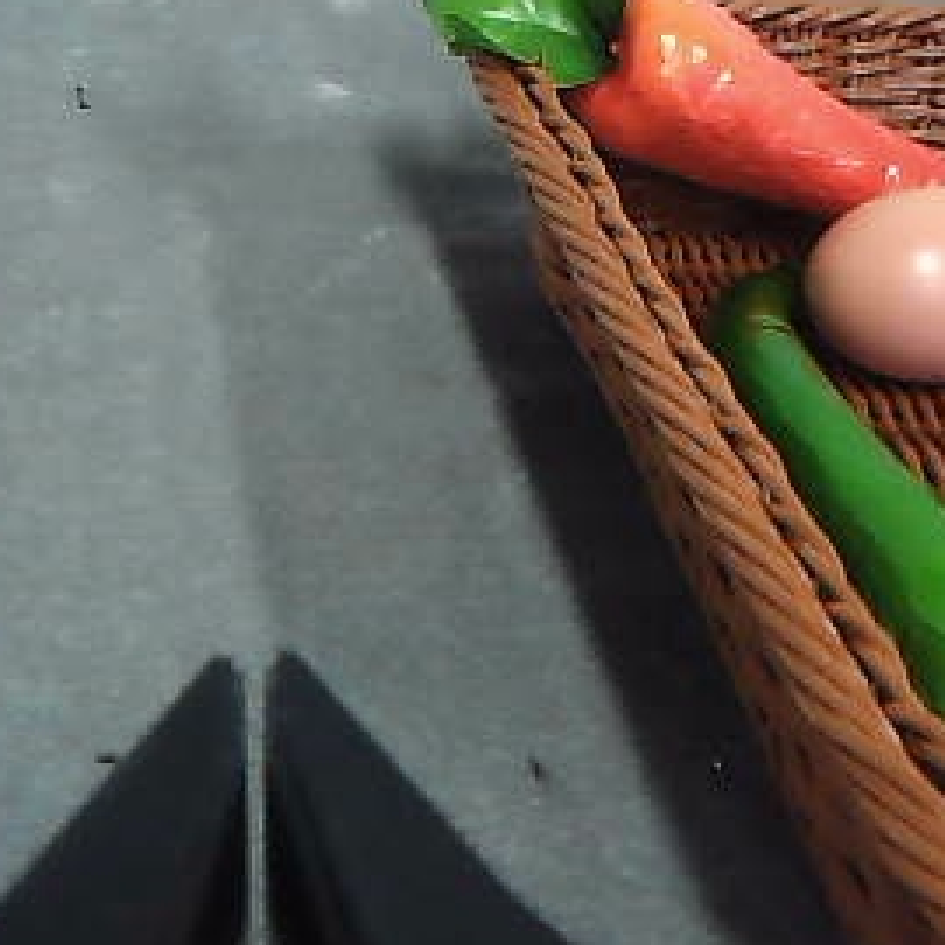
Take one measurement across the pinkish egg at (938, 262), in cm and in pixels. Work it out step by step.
Physical span: about 4.4 cm
Edges: (938, 187), (938, 379)
Span in pixels = 379 - 187 = 192 px
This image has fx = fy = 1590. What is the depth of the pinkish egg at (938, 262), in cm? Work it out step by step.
Depth = focal length * physical span / span in pixels = 1590 * 4.4 / 192 = 36.4 cm
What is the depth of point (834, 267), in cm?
35.7
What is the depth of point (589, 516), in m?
0.34
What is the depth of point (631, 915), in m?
0.26
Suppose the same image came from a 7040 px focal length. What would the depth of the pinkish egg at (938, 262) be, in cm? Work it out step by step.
Depth = focal length * physical span / span in pixels = 7040 * 4.4 / 192 = 161.3 cm
